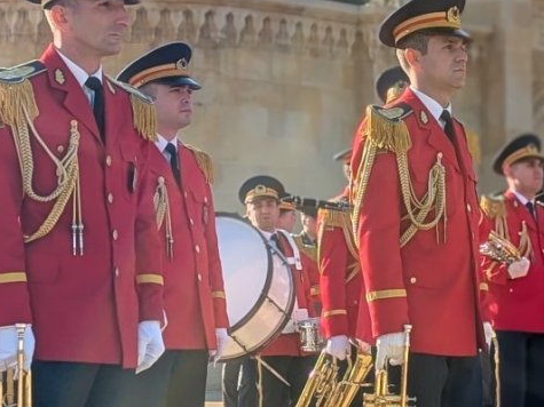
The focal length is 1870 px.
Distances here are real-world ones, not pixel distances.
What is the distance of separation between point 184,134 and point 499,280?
43.7 feet

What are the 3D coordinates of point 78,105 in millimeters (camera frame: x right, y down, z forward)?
(-580, -294, 5631)

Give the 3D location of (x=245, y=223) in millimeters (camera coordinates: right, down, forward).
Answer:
(-144, 110, 10218)

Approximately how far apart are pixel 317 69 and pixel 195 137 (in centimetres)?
206

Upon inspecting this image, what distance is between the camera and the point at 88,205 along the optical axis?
553 cm

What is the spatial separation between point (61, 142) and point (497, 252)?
575cm

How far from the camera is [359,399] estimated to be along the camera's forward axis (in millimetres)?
10649

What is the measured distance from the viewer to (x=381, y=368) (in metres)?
6.68

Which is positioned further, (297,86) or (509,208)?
(297,86)

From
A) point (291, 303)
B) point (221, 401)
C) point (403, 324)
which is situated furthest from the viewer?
point (221, 401)

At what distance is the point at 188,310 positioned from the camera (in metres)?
7.48

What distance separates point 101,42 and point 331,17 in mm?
19456

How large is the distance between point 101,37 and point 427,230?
1.71 metres

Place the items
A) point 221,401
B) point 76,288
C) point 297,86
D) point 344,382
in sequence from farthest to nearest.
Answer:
point 297,86 → point 221,401 → point 344,382 → point 76,288

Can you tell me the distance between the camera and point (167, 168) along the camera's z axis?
6907 mm

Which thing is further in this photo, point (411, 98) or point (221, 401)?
point (221, 401)

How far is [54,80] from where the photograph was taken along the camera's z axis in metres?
5.63

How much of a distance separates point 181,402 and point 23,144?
9.02 ft

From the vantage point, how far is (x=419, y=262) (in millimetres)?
6841

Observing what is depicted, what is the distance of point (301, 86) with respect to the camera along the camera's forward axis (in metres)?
24.8

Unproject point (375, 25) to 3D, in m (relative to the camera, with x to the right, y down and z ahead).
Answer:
(1.40, -2.42, 25.38)

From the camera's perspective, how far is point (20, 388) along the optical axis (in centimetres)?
531

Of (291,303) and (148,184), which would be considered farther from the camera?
(291,303)
